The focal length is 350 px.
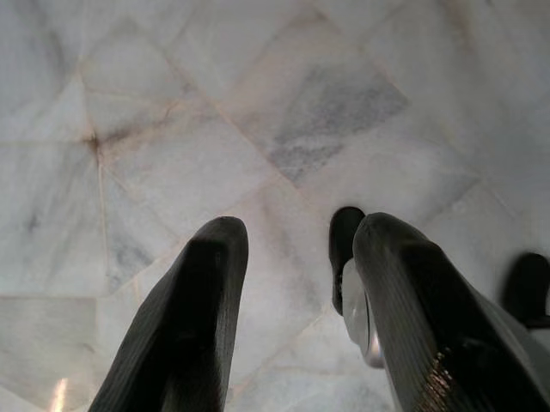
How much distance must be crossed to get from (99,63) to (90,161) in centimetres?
19.7

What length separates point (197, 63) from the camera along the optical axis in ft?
2.187

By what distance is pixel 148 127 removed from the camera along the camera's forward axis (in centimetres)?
68.4

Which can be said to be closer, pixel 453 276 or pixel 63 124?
pixel 453 276

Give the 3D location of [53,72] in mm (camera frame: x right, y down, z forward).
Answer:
(-453, -270, 703)

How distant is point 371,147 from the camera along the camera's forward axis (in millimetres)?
638

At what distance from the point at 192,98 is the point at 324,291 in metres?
0.447

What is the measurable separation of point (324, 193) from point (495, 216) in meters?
0.306

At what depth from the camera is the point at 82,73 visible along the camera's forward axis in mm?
694

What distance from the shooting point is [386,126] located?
0.633 meters

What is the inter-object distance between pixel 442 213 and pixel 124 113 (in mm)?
635

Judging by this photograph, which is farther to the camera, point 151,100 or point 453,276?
point 151,100

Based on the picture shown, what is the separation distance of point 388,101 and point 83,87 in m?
0.596

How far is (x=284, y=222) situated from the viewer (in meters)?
0.663

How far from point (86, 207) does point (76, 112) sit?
192mm

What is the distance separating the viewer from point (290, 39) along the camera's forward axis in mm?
645

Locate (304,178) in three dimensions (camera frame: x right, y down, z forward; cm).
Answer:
(5.2, -5.0, 65.5)

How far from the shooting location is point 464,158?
2.027 ft

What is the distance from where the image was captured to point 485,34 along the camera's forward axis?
606 millimetres

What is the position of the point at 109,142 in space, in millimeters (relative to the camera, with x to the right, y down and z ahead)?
(-335, -127, 695)
